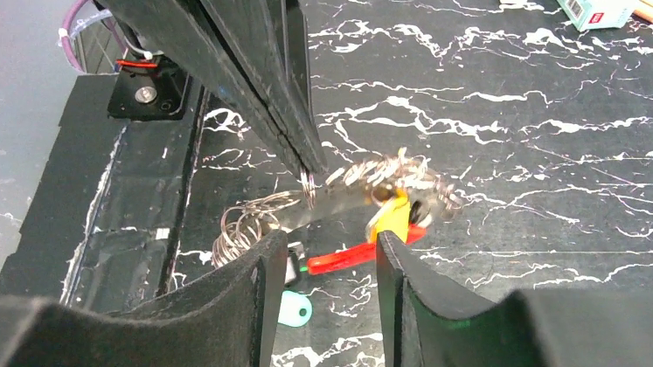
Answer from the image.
Query: Would the gripper still be short of the green tag at x=295, y=308 after advancing 40 mm in the direction it points?
Options: No | Yes
Result: No
Query: Please find the distance between the yellow tag at x=391, y=218 and the gripper's fingertips.
Options: 29 mm | 46 mm
Result: 46 mm
Query: Which way should I jog the tool to line it up with the green tag at x=295, y=308, left or right?
Options: right | left
Result: left
